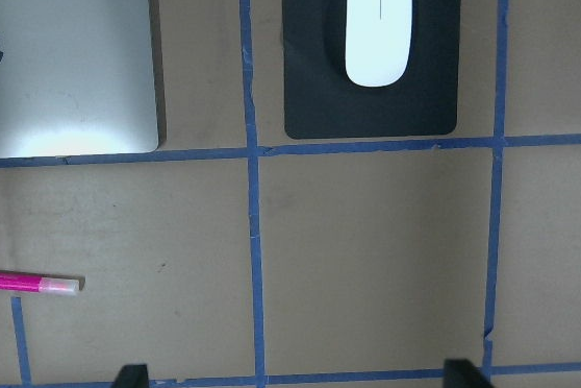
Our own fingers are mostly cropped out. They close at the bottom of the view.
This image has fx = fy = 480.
Q: how far is the mouse away from the gripper tips
A: About 35.8cm
